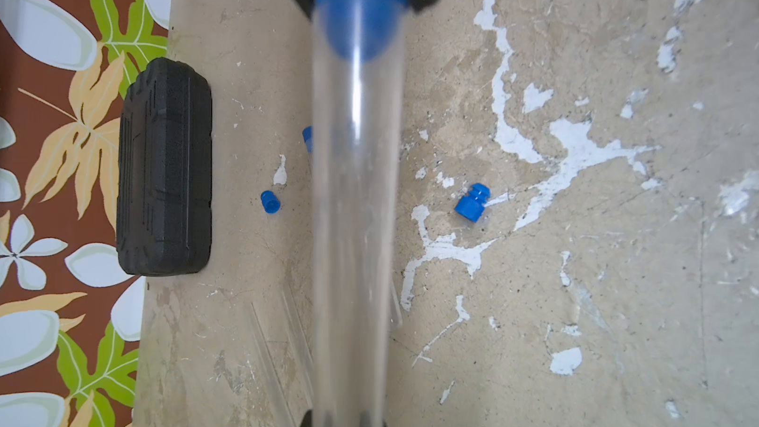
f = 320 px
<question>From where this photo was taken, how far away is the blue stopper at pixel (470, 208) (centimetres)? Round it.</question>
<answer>19 centimetres</answer>
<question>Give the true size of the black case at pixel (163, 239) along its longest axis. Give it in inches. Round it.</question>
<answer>10 inches</answer>
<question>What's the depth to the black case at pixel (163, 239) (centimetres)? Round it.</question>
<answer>35 centimetres</answer>
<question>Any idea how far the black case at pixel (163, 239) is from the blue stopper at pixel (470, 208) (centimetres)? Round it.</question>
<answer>32 centimetres</answer>
